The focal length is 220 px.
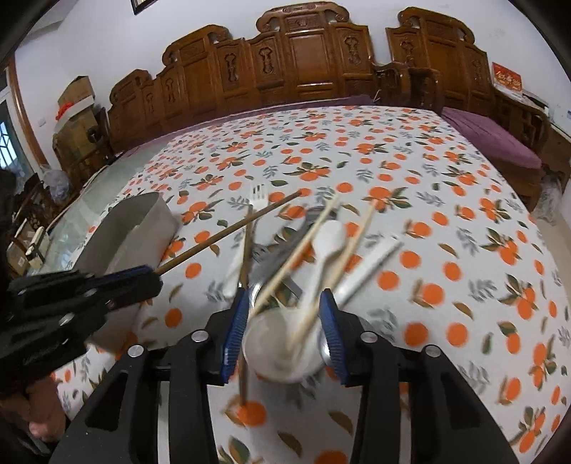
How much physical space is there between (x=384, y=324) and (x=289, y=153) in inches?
12.16

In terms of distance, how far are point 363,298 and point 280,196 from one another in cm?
16.6

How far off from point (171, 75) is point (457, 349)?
1.785 metres

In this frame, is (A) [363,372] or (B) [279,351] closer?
(A) [363,372]

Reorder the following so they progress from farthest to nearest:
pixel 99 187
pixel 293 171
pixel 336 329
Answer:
pixel 99 187
pixel 293 171
pixel 336 329

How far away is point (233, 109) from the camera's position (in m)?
1.140

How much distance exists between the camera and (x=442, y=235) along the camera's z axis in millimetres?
187

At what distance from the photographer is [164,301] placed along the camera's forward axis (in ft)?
0.661

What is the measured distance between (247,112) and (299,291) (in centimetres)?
117.8

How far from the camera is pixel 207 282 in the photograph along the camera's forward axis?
0.683 feet

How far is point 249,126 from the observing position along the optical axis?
523mm

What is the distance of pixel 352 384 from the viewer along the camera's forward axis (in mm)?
62

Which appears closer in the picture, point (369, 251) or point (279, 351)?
point (279, 351)

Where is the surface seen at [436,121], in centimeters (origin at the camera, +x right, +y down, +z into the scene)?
(38.9, -30.5, 39.8)

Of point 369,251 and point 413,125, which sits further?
point 413,125

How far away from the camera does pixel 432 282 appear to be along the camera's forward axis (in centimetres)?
15.9

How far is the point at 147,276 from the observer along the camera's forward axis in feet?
0.388

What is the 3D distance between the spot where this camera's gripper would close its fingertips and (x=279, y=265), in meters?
0.078

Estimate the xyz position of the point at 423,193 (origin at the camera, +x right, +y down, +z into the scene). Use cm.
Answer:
(17.7, -6.0, 23.4)

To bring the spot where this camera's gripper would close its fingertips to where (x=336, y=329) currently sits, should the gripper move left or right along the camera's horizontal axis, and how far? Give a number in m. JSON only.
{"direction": "right", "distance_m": 0.021}

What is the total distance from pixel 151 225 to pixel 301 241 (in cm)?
17.6

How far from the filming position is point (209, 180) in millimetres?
352

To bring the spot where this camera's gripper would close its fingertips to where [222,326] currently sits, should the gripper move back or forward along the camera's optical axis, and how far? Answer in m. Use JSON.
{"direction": "back", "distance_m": 0.043}

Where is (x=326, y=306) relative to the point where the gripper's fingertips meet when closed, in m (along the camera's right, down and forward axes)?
(0.020, -0.004, -0.025)

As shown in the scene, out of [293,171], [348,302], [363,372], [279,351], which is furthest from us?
[293,171]

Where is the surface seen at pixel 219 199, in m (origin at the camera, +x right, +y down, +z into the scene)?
(-0.093, -0.060, 0.305)

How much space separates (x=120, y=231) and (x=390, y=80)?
0.941 meters
